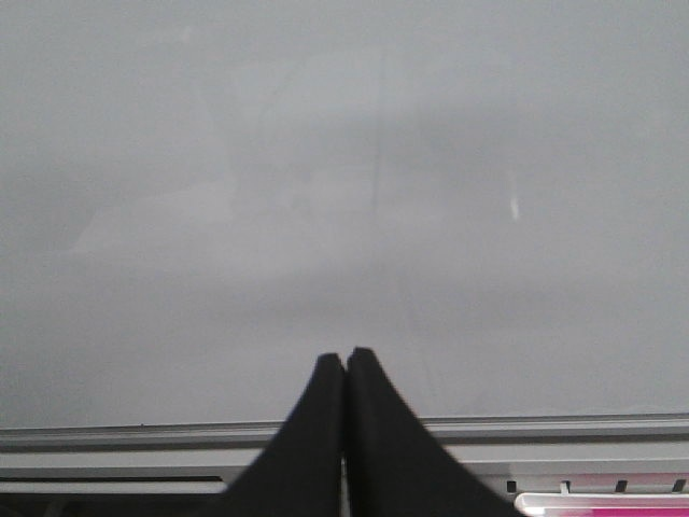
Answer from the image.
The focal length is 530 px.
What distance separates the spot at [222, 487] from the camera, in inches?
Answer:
Maybe 18.2 in.
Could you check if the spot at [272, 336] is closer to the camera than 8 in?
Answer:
No
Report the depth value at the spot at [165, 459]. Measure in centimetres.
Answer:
42.4 cm or so.
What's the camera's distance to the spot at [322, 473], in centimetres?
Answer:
Close to 7.0 cm.
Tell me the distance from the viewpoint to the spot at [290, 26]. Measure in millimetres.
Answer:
Looks like 203 mm.
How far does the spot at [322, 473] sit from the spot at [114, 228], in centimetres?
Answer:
Looks like 22.8 cm.
